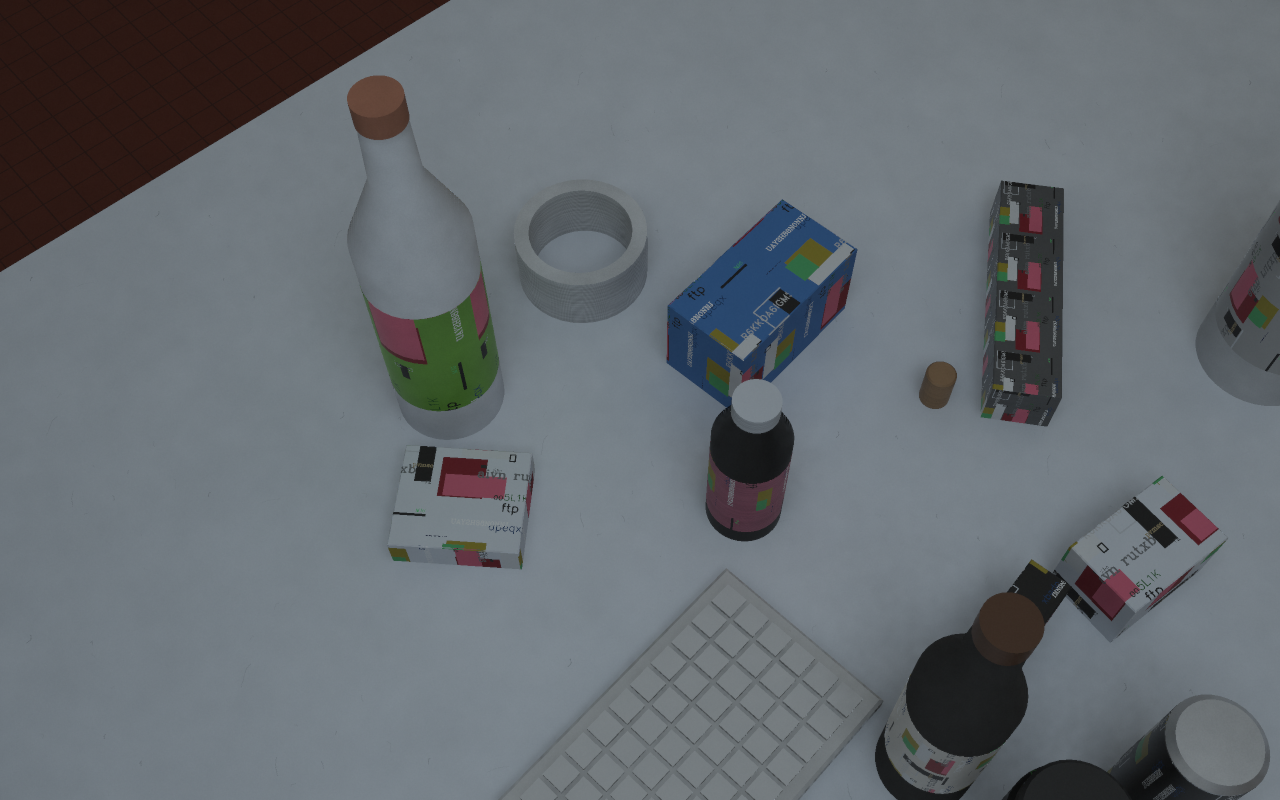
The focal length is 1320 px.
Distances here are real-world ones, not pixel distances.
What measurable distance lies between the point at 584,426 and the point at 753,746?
25.8 cm

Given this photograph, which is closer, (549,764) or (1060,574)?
(549,764)

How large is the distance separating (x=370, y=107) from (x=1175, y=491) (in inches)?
21.66

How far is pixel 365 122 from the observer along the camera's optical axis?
68.5cm

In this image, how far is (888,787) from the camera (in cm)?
79.5

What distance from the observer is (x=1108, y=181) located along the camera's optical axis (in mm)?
1042

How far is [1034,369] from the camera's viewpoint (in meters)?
0.906

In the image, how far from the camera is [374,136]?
69.3cm

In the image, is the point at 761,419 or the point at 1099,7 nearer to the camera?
the point at 761,419

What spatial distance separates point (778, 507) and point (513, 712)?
0.215 m

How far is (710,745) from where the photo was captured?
79.7 centimetres

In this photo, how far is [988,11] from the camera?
3.744 feet

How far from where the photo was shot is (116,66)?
2013 millimetres

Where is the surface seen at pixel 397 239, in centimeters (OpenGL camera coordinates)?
(-13.8, 9.2, -75.0)

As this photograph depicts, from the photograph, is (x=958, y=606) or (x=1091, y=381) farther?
(x=1091, y=381)

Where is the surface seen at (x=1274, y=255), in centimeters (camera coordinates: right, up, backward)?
(40.5, 9.2, -84.1)

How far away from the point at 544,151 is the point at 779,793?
1.779 ft

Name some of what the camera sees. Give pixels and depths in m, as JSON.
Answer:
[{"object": "bottle", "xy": [749, 462], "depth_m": 0.796}]
